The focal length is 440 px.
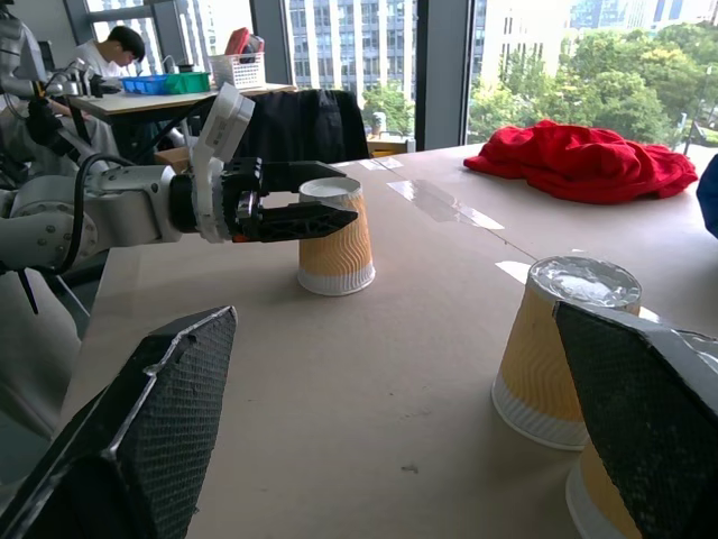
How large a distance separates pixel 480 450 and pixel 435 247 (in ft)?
0.796

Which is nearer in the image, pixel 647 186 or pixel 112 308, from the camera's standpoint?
pixel 112 308

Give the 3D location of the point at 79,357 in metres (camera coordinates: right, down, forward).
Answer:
(-0.197, 0.064, 0.315)

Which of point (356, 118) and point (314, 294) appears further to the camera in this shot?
point (356, 118)

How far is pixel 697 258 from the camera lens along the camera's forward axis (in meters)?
0.396

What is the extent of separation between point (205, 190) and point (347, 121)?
2.607 feet

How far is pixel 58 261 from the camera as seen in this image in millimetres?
318

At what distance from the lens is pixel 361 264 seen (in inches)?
14.24

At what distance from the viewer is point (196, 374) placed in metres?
0.079

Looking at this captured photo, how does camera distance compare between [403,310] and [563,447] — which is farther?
[403,310]

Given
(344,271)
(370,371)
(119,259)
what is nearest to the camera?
(370,371)

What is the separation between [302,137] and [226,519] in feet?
3.069

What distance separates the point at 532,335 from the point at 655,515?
15.8 centimetres

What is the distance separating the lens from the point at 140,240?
1.103 feet

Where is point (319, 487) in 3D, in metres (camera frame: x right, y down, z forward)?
(-0.016, 0.106, 0.212)

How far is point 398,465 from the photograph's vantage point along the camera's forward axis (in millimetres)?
221

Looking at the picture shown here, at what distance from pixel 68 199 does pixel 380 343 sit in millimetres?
248

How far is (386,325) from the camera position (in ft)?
1.075

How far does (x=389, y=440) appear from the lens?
0.772 ft

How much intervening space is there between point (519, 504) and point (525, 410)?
1.87 inches

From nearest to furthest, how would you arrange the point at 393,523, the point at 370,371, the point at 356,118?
the point at 393,523 < the point at 370,371 < the point at 356,118

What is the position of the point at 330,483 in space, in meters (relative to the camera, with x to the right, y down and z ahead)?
(-0.011, 0.104, 0.214)

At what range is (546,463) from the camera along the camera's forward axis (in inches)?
8.51
